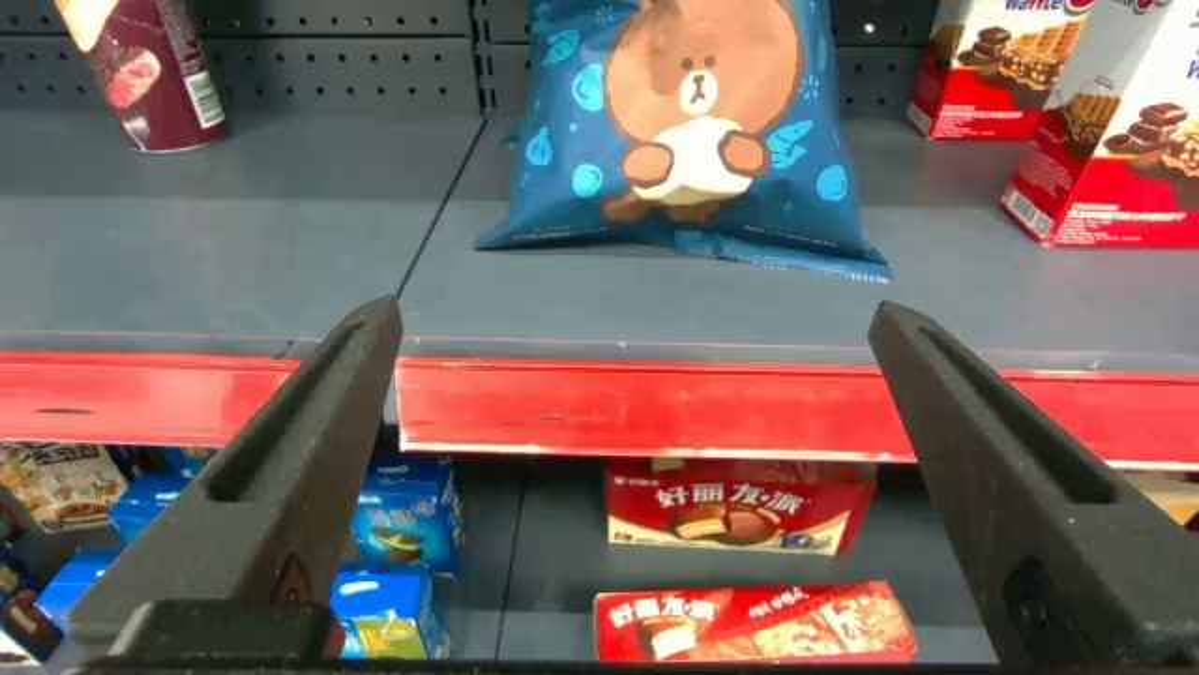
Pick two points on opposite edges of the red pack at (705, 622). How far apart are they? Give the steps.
Actual span ≈ 24.7 cm
Opposite edges: (596, 622), (907, 622)
Span in pixels = 907 - 596 = 311 px
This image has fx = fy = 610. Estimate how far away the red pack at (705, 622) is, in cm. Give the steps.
Depth = focal length · actual span / span in pixels = 610 · 24.7 / 311 = 48.4 cm
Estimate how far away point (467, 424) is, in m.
0.266
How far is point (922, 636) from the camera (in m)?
0.584
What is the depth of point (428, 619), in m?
0.505
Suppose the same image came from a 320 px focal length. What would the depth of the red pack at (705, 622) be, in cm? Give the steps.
Depth = focal length · actual span / span in pixels = 320 · 24.7 / 311 = 25.4 cm
